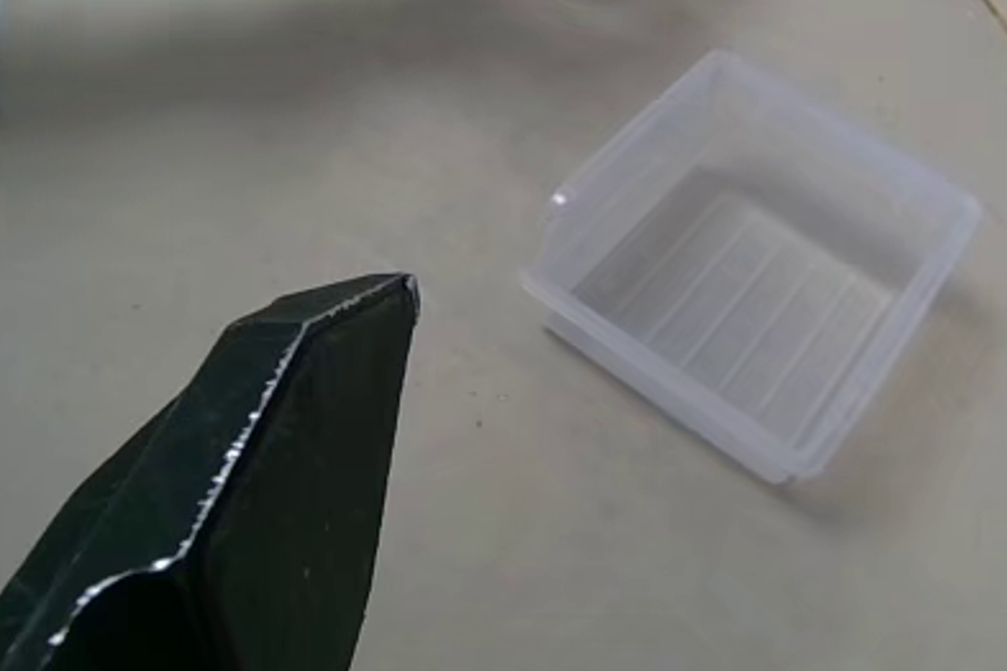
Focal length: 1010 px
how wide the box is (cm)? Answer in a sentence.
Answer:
The breadth of the box is about 10.3 centimeters.
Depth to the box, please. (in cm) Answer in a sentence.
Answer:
The box is at a depth of 32.2 centimeters.
